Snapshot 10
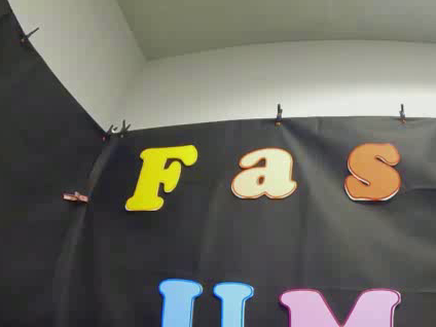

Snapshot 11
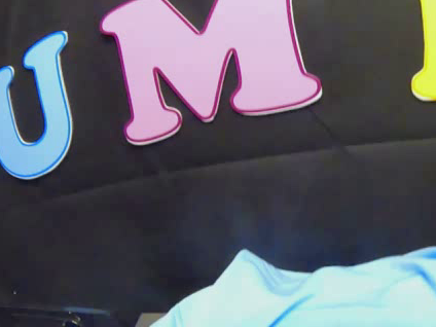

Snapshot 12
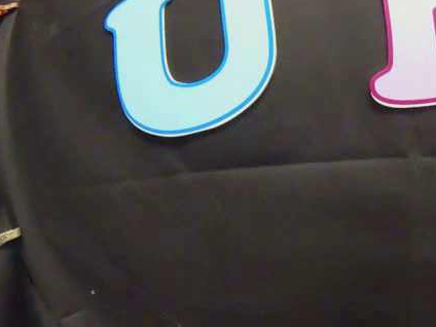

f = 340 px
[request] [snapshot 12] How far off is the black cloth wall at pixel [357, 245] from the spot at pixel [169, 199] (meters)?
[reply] approximately 0.30 meters
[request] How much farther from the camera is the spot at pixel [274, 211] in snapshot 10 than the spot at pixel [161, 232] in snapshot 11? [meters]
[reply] 0.46 meters
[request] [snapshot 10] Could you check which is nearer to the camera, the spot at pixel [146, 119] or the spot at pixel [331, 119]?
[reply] the spot at pixel [331, 119]
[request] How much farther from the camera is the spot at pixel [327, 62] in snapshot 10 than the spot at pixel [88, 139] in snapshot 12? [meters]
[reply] 1.59 meters
